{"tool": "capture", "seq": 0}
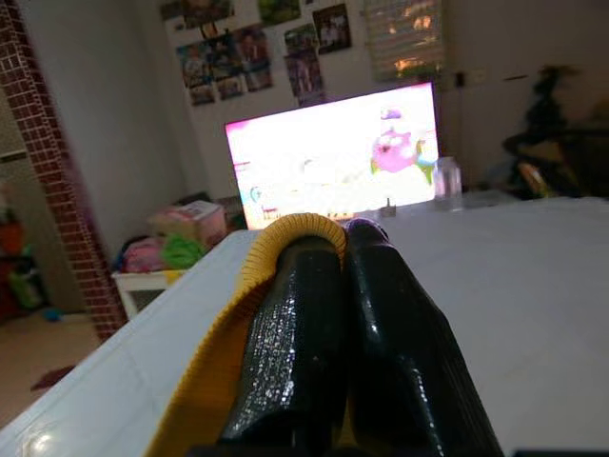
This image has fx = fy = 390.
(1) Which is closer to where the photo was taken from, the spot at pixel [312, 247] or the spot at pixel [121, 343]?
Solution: The spot at pixel [312, 247]
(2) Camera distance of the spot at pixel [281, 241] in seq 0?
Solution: ~0.083 meters
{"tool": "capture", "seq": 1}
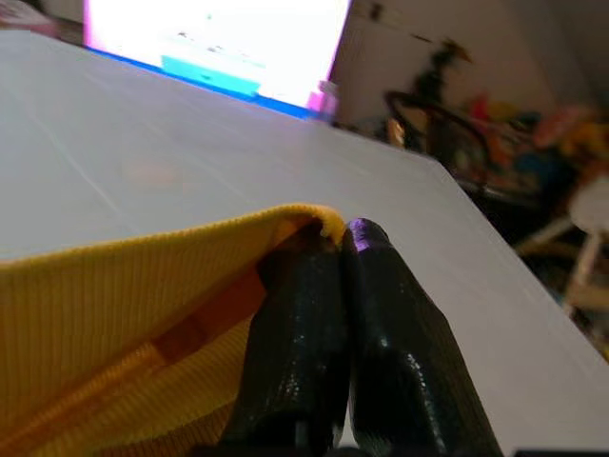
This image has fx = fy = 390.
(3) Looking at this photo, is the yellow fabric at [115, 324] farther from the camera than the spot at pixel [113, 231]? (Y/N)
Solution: N
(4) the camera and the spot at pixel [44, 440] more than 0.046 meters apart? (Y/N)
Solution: Y
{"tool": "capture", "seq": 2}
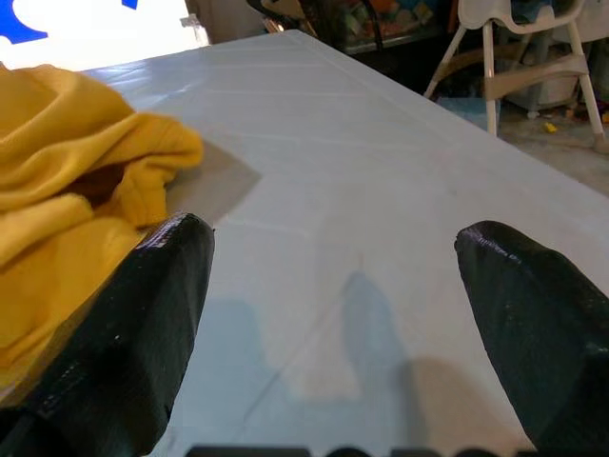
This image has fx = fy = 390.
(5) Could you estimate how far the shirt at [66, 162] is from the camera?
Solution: ~0.201 meters
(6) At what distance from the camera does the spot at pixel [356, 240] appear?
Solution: ~0.198 meters
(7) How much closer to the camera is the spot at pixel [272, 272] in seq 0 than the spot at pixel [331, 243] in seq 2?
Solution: 0.122 meters
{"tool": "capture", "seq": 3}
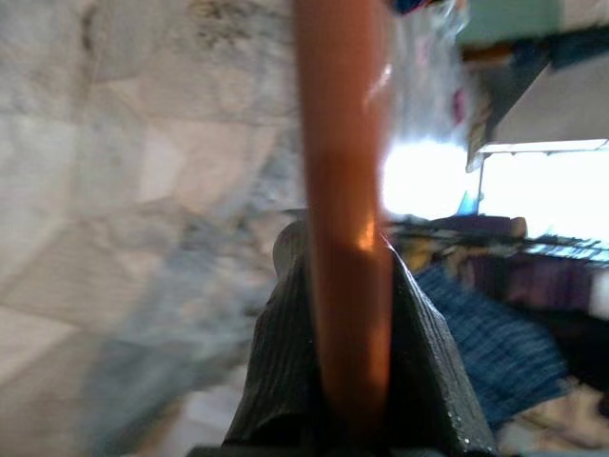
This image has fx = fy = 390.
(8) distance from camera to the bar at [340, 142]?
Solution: ~0.064 meters
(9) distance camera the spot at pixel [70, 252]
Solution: ~0.714 meters
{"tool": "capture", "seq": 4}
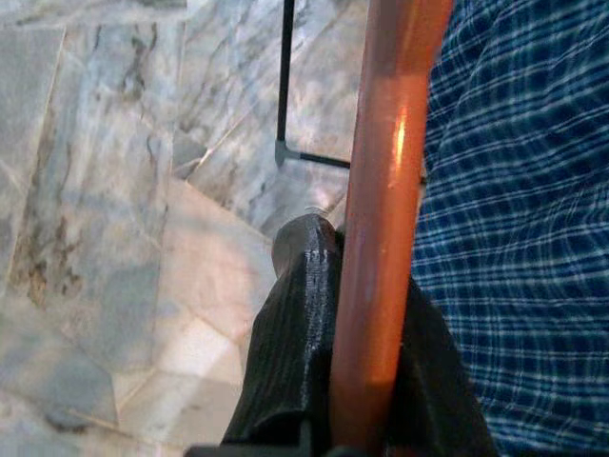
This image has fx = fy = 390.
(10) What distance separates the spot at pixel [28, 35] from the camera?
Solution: ~0.939 meters
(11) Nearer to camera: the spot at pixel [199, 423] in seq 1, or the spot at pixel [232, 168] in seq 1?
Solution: The spot at pixel [199, 423] in seq 1
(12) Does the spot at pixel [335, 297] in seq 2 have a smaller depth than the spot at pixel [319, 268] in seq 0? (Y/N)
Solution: N
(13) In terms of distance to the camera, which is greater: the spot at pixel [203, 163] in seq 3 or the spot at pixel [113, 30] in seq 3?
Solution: The spot at pixel [203, 163] in seq 3
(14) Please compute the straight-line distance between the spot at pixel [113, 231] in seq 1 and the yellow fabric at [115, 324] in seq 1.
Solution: ~0.205 meters
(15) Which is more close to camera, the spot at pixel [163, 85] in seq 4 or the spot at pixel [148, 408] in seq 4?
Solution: The spot at pixel [148, 408] in seq 4
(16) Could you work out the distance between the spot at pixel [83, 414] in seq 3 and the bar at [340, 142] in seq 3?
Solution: ~0.919 meters
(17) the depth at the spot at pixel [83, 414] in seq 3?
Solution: ~0.765 meters
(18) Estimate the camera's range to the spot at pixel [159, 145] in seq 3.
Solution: ~0.798 meters
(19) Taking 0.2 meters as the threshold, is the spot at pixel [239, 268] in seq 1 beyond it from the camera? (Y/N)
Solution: N
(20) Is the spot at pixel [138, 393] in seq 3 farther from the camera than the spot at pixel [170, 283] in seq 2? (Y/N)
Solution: Y
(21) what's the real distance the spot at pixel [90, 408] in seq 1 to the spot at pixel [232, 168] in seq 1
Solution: ~0.343 meters
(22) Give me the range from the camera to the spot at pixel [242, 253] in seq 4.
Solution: ~0.782 meters
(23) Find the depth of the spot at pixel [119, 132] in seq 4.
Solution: ~0.861 meters
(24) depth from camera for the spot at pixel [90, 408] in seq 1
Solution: ~0.082 meters
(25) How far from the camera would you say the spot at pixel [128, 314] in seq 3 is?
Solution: ~0.789 meters
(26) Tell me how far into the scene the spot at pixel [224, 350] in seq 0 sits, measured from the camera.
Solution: ~0.076 meters
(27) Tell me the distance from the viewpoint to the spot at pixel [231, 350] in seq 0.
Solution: ~0.076 meters
